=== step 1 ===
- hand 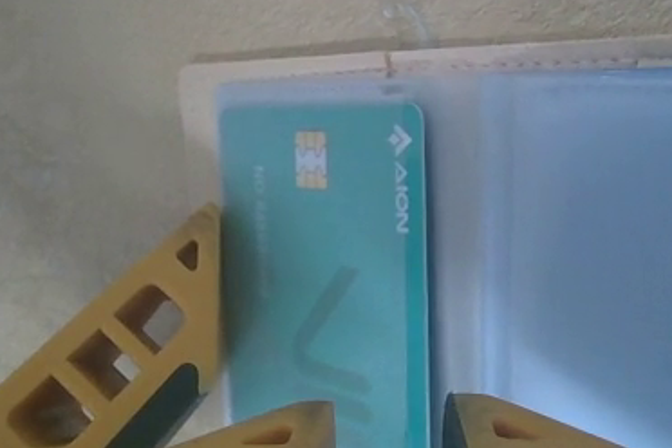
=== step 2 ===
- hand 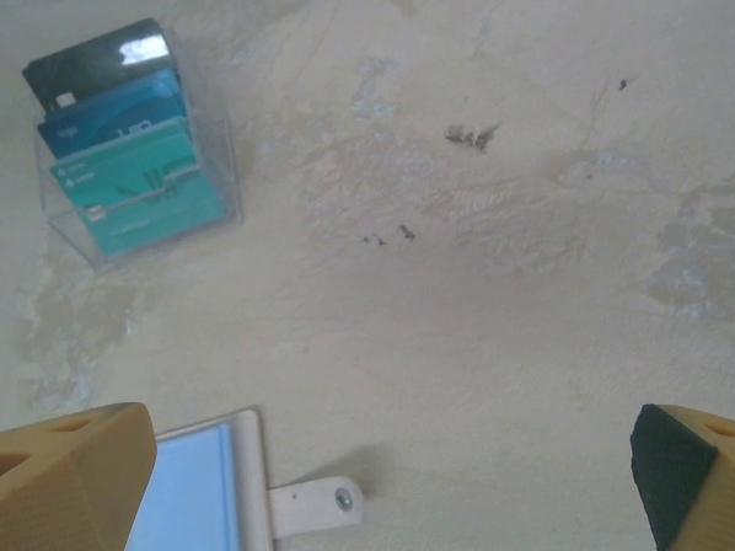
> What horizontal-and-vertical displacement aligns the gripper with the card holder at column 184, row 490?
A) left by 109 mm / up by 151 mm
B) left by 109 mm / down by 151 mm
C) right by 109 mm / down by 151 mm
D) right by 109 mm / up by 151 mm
B) left by 109 mm / down by 151 mm
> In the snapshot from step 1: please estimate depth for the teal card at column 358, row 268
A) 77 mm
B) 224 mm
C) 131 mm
C) 131 mm
